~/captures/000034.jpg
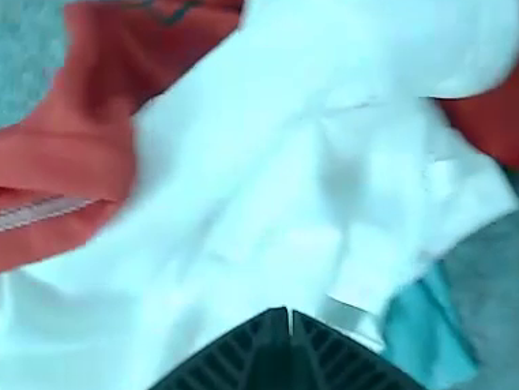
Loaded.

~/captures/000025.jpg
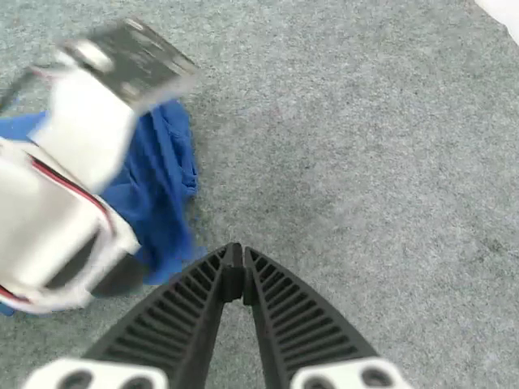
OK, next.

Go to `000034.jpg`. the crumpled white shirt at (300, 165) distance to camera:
198 mm.
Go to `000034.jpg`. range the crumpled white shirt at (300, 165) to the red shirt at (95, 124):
62 mm.
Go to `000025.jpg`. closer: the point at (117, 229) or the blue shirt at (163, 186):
The point at (117, 229).
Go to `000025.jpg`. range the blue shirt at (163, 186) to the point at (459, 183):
255 mm.
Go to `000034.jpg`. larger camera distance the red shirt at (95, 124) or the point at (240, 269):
The point at (240, 269).
